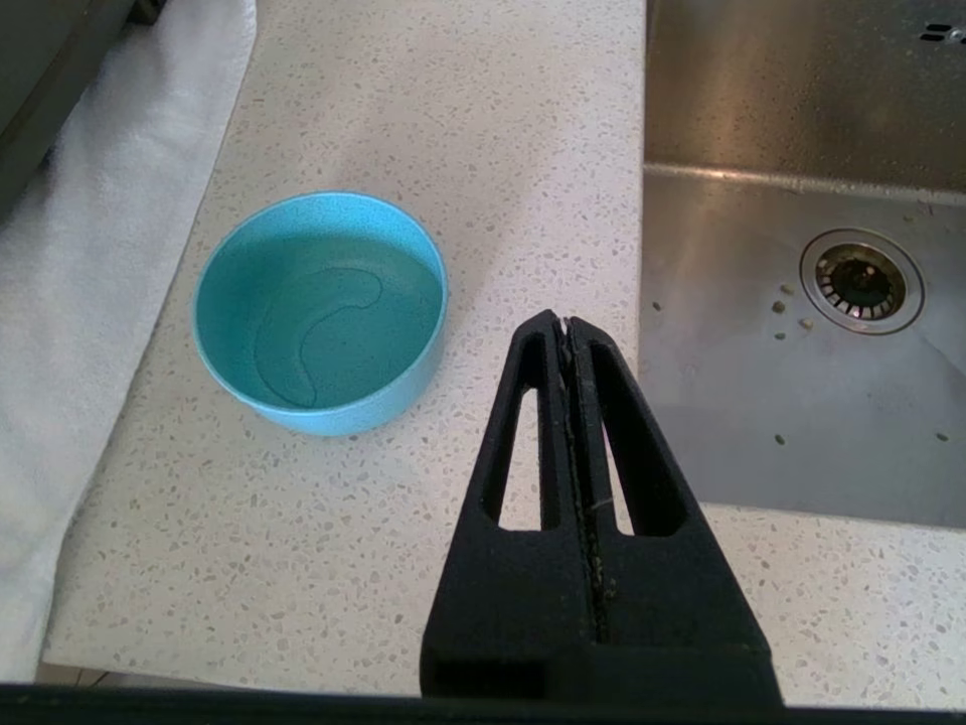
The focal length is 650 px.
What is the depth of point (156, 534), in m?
0.299
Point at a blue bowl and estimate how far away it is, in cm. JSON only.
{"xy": [318, 313], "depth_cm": 33.8}
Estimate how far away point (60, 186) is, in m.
0.366
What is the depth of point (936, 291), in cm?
64.1
